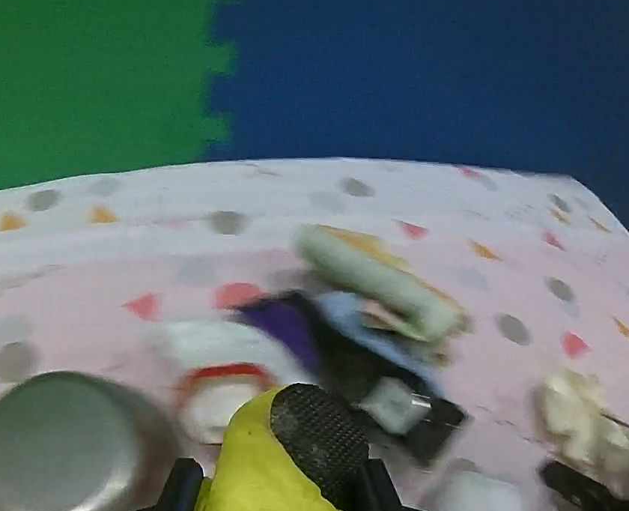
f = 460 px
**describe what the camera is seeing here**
A blurry view of a gripper over a patterned surface with a pile of cloth-like items, a shiny metal object and some crumpled pieces, with green and blue mats behind.

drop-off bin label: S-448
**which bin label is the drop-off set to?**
The drop-off bin label is S-448.

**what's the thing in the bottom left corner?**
a rounded shiny metal object

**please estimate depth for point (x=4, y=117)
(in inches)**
13.6 inches

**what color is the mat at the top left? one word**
Green

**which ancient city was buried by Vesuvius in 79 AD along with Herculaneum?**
Pompeii

